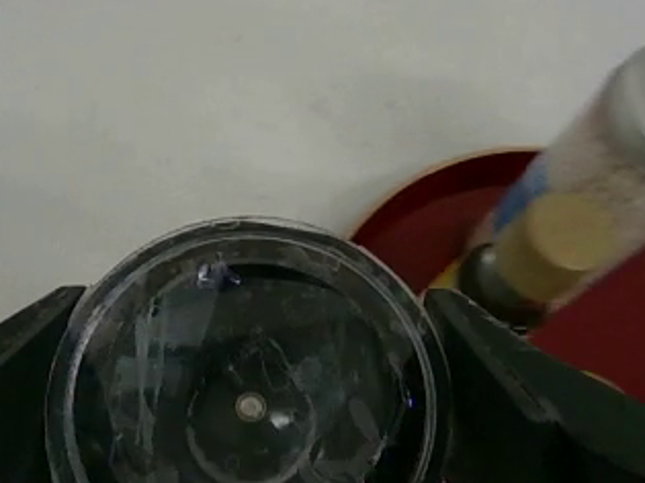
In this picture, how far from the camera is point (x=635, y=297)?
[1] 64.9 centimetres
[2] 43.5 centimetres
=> [2]
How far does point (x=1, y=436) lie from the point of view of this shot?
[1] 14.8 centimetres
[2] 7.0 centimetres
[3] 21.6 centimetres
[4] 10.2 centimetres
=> [4]
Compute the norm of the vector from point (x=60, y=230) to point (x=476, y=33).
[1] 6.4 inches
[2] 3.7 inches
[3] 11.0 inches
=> [3]
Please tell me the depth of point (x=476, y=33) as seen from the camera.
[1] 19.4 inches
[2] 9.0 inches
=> [1]
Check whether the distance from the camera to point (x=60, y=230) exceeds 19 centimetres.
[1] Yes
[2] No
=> [1]
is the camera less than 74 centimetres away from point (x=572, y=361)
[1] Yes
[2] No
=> [1]
